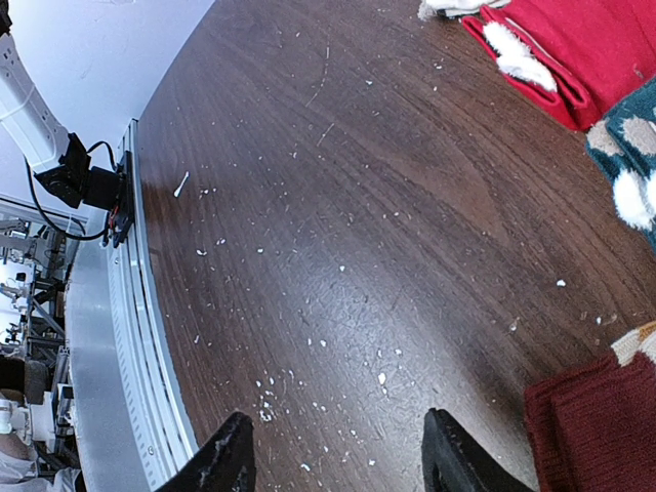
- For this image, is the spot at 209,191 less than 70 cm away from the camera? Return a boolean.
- true
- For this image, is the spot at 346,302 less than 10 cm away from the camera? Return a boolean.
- false
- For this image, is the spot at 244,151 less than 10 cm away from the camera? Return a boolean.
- false
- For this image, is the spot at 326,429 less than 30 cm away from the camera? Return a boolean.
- true
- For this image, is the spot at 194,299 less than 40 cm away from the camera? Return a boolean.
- true
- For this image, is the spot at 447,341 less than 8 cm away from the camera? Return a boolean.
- false
